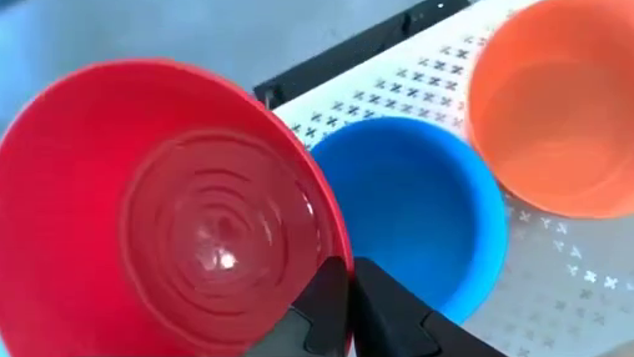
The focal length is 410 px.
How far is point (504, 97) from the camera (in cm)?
25.4
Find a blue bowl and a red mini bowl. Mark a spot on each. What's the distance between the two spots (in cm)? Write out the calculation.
Blue bowl: pixel (416, 219), depth ≈ 25.9 cm
Red mini bowl: pixel (165, 231), depth ≈ 15.0 cm
Offset in the image plane ≈ 12.0 cm
Depth offset = 25.9 − 15.0 = 10.9 cm
Total distance = √(offset in the image plane² + depth offset²) = √(12.0² + 10.9²) = 16.2 cm
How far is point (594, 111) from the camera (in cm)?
24.6
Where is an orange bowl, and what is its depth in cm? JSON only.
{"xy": [582, 100], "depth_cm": 24.7}
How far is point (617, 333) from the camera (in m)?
0.245
